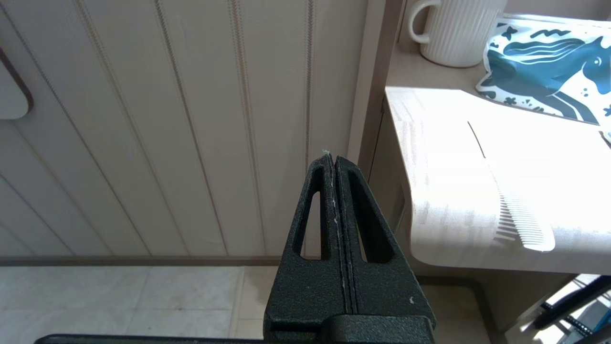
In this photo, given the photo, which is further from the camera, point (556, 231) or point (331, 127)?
point (331, 127)

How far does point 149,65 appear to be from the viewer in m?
0.39

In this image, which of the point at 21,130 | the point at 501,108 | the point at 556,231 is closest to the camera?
the point at 556,231

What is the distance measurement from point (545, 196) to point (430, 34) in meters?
0.28

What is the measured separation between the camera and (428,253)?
0.28 metres

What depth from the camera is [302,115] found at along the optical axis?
0.45 metres

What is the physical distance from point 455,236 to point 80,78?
1.579 feet

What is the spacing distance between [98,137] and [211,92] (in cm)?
20.4

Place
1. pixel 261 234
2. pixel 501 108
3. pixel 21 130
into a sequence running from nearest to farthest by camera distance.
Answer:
pixel 501 108, pixel 21 130, pixel 261 234

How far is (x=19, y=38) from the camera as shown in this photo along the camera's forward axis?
1.200ft

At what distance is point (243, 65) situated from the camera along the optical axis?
15.53 inches

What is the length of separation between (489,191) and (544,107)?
6.74 inches

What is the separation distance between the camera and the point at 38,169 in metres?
0.52

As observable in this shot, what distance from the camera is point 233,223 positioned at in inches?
25.23

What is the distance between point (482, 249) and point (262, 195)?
390 millimetres

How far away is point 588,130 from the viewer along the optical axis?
32.2 cm

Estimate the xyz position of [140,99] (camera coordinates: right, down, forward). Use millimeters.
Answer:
(-228, -108, 426)

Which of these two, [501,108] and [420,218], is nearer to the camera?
[420,218]

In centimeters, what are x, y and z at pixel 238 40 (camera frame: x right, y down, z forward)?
(-8.1, -16.4, 37.2)

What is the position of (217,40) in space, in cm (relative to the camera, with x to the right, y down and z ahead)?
(-10.7, -16.4, 37.1)

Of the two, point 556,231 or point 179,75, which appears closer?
point 556,231

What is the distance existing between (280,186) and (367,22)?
11.99 inches

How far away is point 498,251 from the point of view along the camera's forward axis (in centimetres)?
26.6
